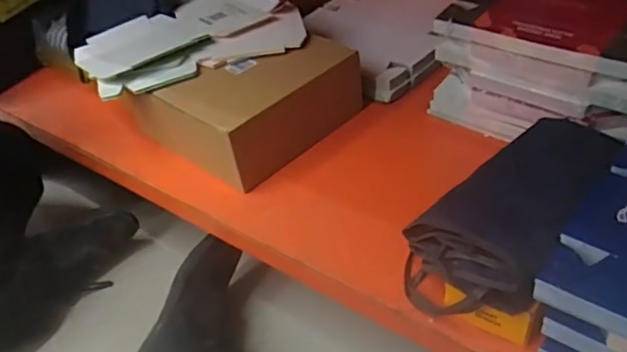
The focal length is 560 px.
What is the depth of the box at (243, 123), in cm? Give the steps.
Opposite edges: (142, 131), (359, 61)
Real size ≈ 34.5 cm
Apparent size = √((359 − 142)² + (131 − 61)²) = 228 px
Distance = focal length × real size ÷ apparent size = 560 × 34.5 ÷ 228 = 84.7 cm
